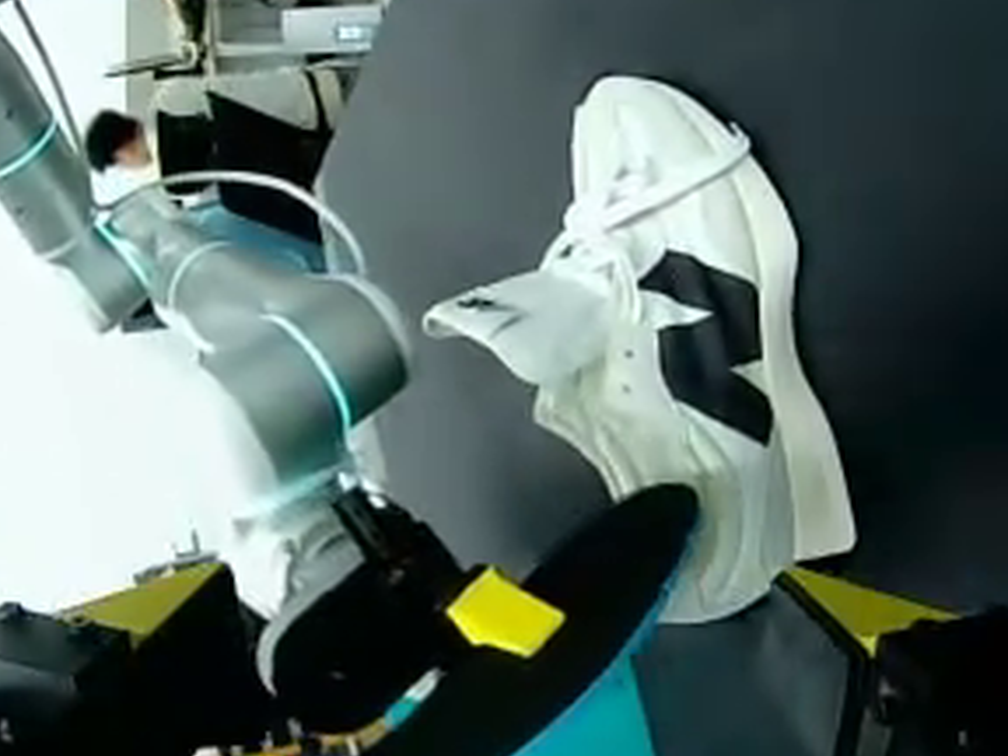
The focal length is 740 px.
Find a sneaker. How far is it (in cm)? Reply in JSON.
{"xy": [656, 344], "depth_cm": 32.7}
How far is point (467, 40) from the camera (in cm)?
64.1
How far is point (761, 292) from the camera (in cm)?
33.9
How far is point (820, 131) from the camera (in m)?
0.322
